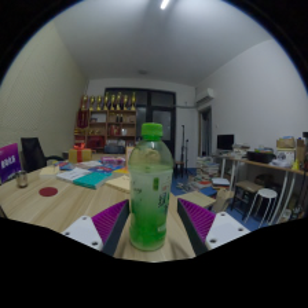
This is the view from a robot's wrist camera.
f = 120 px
Q1. Tell me the distance from the viewpoint to the green bottle at (150,187). Use a full sentence.
A1. In camera coordinates, the green bottle at (150,187) has a depth of 0.133 metres.

Q2. Does the width of the green bottle at (150,187) exceed 0.03 metres?
A2. yes

